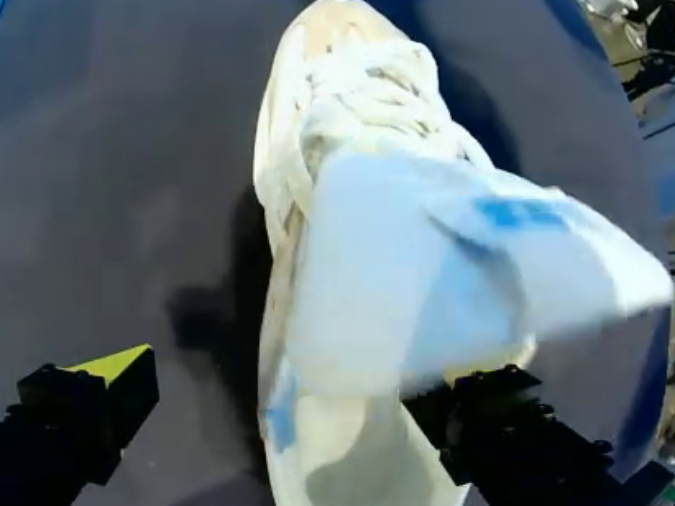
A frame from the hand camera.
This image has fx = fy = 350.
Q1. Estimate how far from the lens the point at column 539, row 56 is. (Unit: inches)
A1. Approx. 9 in

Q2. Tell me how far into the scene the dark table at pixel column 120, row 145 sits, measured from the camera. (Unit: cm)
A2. Approx. 18 cm

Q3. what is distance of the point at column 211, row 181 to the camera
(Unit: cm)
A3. Approx. 19 cm

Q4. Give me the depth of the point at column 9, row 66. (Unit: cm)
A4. Approx. 17 cm

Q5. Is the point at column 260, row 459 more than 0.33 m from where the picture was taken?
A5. No

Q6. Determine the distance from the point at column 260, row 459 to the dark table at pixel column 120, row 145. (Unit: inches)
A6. Approx. 9 in

